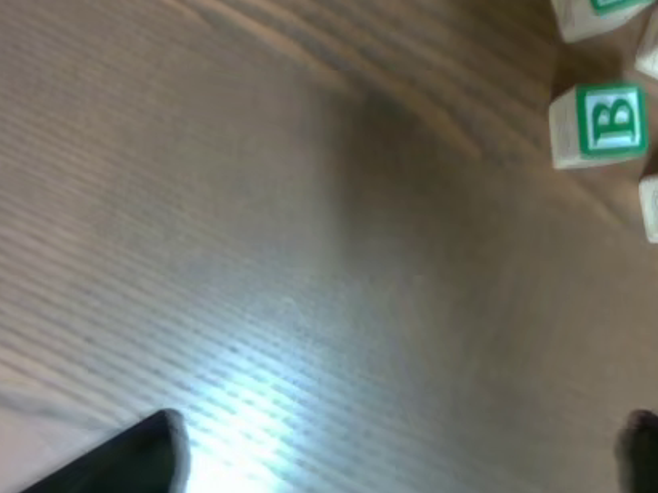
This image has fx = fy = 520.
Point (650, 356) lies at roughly 235 millimeters from the camera.
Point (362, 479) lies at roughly 243 millimeters from the camera.
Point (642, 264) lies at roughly 234 millimeters from the camera.
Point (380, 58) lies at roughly 238 millimeters from the camera.
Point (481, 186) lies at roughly 237 millimeters from the camera.
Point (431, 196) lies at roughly 238 millimeters from the camera.
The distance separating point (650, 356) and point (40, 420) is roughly 287 millimeters.
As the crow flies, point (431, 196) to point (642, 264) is 109 millimeters.
